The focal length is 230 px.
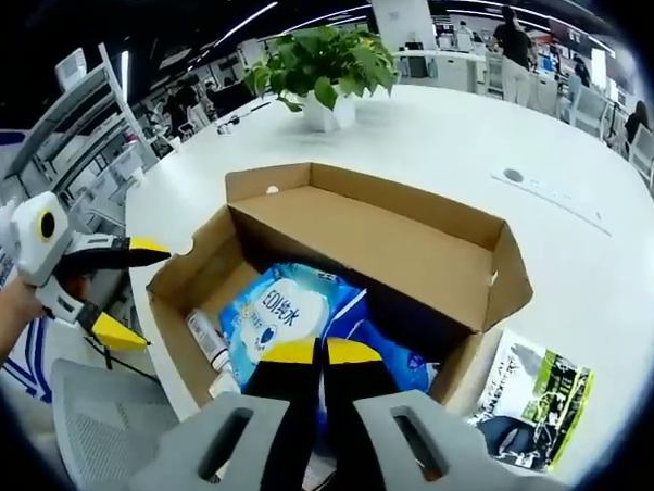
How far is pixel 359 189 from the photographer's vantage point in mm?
309

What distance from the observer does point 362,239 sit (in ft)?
0.676

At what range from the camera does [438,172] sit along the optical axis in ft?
1.133

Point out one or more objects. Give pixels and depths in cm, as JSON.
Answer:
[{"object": "green leafy plant", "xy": [322, 62], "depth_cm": 37.6}, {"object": "plain brown cardboard shoe box", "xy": [385, 248], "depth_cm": 19.5}]

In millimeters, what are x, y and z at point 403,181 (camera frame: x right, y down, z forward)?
(125, -103, 349)

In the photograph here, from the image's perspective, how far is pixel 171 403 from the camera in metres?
0.191

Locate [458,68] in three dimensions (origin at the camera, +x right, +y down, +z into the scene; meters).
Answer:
(1.584, -2.051, 1.747)

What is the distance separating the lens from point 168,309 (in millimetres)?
227

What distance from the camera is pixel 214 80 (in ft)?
14.195

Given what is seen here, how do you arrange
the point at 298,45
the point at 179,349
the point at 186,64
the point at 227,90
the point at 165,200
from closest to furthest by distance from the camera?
the point at 179,349, the point at 298,45, the point at 165,200, the point at 227,90, the point at 186,64

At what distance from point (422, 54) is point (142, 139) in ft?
11.202

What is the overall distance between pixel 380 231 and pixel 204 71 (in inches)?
266.65

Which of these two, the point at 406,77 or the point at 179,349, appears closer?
the point at 179,349

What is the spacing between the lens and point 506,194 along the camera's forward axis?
27.4 centimetres

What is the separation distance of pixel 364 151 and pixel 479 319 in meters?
0.406

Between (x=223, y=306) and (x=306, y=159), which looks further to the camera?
(x=306, y=159)

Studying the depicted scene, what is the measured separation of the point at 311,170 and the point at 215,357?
30.1 centimetres

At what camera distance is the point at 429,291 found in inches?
5.61
